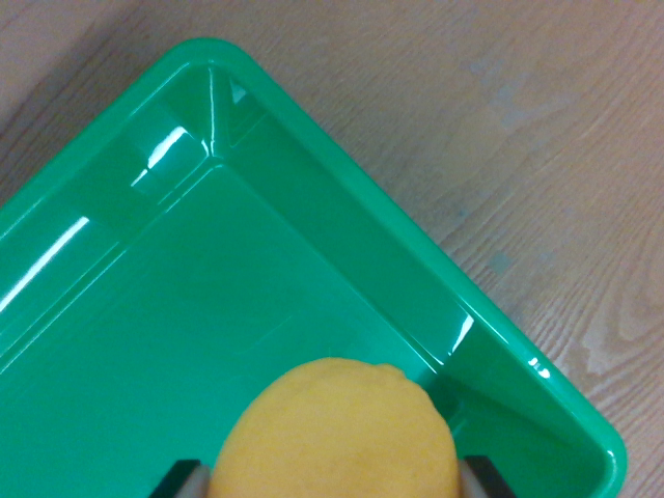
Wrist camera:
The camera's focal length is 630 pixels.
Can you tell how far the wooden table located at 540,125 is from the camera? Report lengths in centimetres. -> Looks like 43.4 cm.
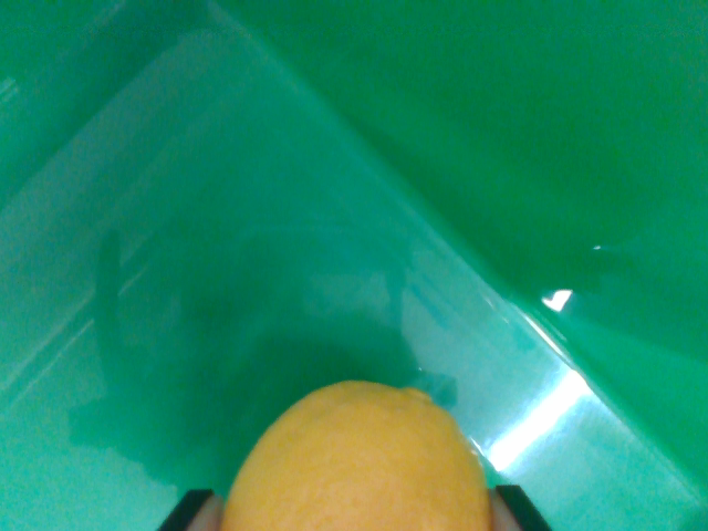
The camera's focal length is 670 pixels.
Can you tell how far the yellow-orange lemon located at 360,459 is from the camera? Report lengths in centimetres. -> Looks like 11.9 cm.
